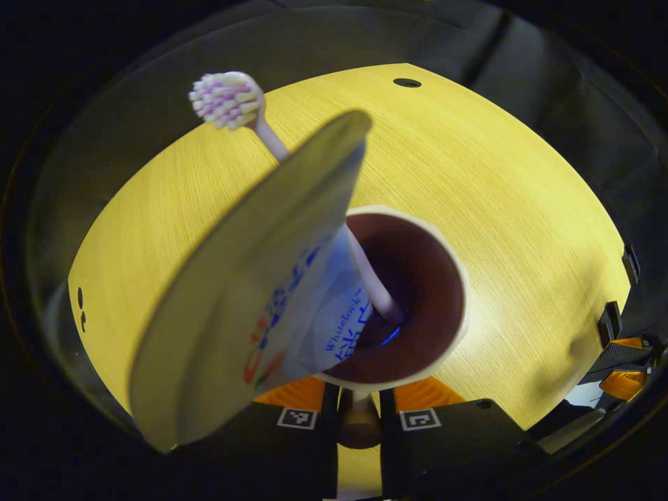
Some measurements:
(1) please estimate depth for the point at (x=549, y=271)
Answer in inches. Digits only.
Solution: 6.5
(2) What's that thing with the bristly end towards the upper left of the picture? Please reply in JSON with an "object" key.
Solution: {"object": "toothbrush"}
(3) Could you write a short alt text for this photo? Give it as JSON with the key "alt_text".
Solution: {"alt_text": "Wide-angle view from a gripper of a cup holding a toothbrush and a toothpaste tube above a light wooden table."}
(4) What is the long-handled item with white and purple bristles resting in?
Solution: It is resting in a cup with a dark reddish-brown inside.
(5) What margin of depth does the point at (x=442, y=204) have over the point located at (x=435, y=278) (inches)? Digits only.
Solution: 3.9
